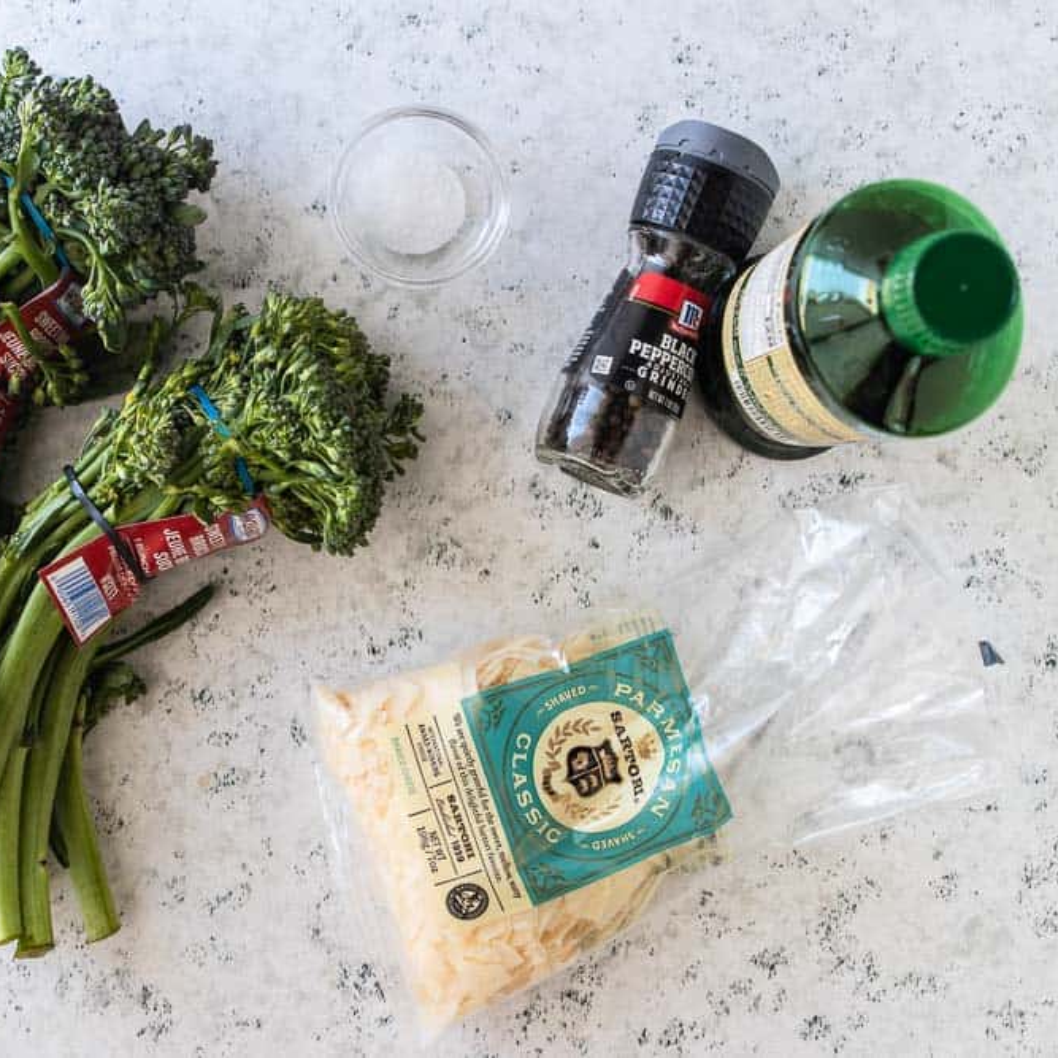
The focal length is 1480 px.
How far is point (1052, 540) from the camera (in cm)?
57.1
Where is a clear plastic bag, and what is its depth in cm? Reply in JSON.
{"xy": [652, 746], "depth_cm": 50.9}
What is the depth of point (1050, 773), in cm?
56.7
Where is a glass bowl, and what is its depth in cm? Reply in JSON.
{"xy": [419, 197], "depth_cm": 56.6}
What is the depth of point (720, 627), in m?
0.54
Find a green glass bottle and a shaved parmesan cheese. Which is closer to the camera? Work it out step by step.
Green glass bottle: pixel (868, 325), depth ≈ 43.4 cm
Shaved parmesan cheese: pixel (463, 827), depth ≈ 50.8 cm
Compare the depths: 43.4 < 50.8
Closer to the camera: green glass bottle
